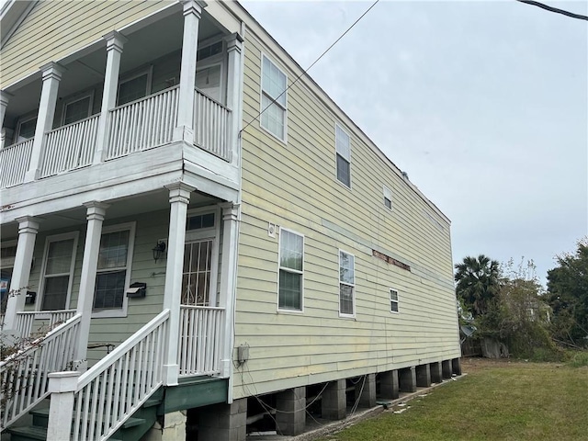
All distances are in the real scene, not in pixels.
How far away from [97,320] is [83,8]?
5.84 meters

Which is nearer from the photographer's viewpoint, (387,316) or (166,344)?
(166,344)

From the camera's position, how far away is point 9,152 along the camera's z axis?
333 inches

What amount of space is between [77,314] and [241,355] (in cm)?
243

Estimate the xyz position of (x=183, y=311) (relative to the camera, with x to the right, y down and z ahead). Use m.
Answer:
(-1.46, 1.20, 5.60)

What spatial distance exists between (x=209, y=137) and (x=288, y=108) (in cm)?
274

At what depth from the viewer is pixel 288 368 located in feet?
24.3

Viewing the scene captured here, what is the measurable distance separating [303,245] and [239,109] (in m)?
2.90

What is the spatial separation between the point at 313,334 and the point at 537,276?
31.4 m

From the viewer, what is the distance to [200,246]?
6.85m

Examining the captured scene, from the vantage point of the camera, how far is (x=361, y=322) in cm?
1028

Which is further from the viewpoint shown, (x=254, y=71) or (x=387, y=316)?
(x=387, y=316)

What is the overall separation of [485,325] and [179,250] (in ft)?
96.8

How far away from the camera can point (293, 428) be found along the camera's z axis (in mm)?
7340

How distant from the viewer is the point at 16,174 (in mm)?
8039

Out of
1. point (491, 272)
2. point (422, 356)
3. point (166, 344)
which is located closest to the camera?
point (166, 344)

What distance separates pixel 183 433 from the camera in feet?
17.5

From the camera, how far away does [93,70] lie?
332 inches

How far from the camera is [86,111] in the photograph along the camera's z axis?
30.2 ft

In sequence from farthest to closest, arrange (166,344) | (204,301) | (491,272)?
1. (491,272)
2. (204,301)
3. (166,344)

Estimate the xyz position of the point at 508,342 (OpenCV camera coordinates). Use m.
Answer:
(14.82, 8.41, 29.39)

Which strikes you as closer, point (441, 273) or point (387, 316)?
point (387, 316)

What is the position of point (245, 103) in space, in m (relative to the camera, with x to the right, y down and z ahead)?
(-0.82, -2.00, 7.26)
